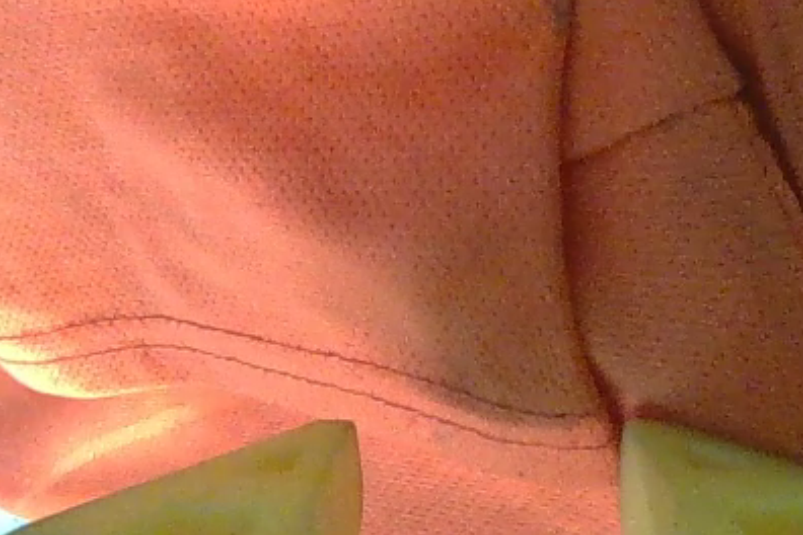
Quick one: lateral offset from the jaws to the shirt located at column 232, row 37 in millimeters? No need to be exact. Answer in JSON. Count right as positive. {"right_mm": -32}
